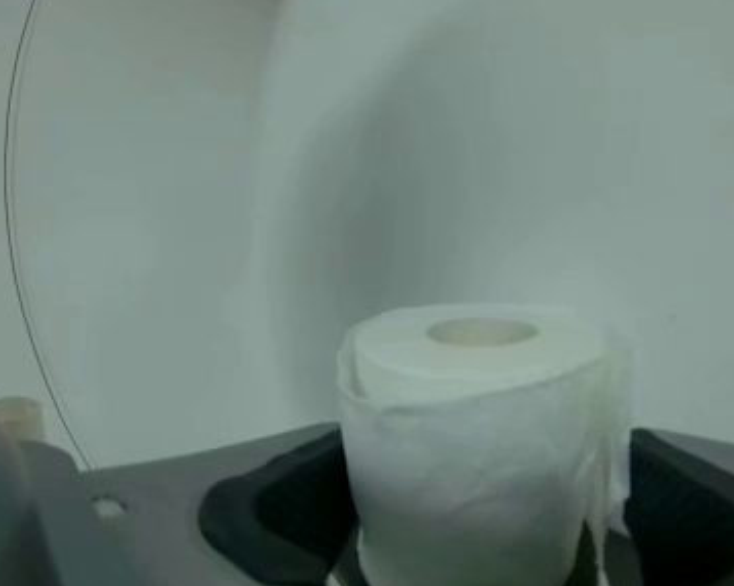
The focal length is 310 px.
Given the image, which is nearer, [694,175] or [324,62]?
[694,175]

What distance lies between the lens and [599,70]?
0.080 meters

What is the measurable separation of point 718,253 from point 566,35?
113mm

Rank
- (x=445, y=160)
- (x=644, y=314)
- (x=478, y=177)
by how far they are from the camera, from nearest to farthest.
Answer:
(x=644, y=314), (x=478, y=177), (x=445, y=160)

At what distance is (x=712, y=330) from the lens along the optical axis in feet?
0.184

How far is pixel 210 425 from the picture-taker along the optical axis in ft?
3.313

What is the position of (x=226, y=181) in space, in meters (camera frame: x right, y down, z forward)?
(-0.454, -0.336, 0.976)

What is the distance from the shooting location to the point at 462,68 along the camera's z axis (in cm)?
14.9

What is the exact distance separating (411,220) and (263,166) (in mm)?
572

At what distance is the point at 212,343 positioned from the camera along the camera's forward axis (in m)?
0.991

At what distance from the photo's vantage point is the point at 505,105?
12.5cm

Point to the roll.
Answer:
[476, 459]

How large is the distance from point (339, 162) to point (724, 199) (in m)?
0.305

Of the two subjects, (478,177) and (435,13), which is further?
(435,13)

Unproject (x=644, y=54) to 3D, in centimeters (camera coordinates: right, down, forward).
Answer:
(9.2, -9.0, 6.3)

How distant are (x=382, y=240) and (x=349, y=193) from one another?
76 mm

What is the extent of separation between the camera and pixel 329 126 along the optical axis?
33.4 cm

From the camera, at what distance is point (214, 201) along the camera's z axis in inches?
38.65
